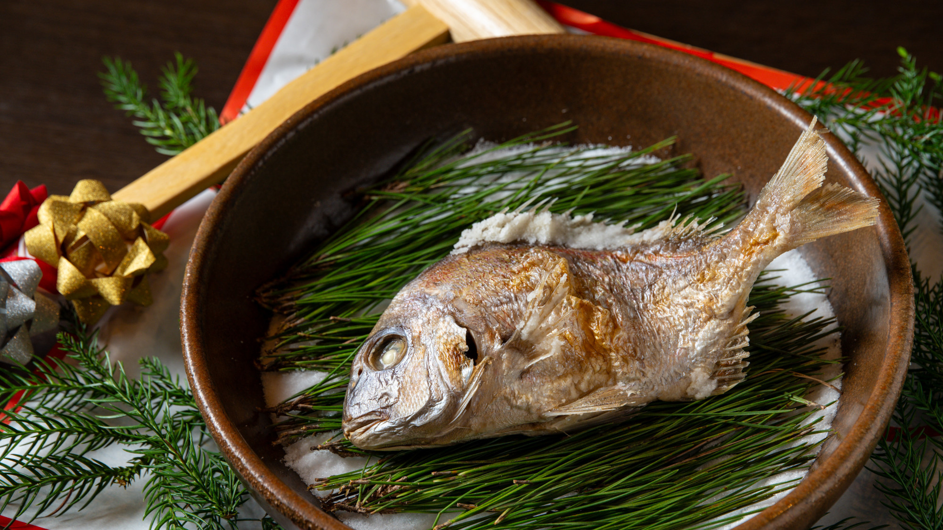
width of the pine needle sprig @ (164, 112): 4.3 cm
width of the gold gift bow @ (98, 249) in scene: 5.8 cm
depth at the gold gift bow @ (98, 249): 35.7 cm
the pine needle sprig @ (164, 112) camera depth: 44.7 cm
